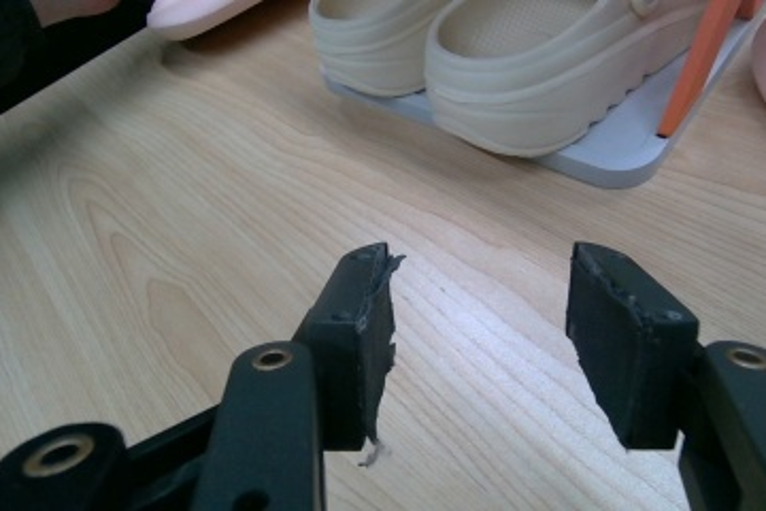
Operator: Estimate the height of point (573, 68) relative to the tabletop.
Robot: approximately 2.1 in
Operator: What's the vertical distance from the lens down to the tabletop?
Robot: approximately 7.1 in
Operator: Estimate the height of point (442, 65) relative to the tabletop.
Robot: approximately 2.4 in
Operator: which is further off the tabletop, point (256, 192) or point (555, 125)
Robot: point (555, 125)
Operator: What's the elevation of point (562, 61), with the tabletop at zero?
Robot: approximately 2.3 in
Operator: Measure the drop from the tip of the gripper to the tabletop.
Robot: approximately 3.3 in
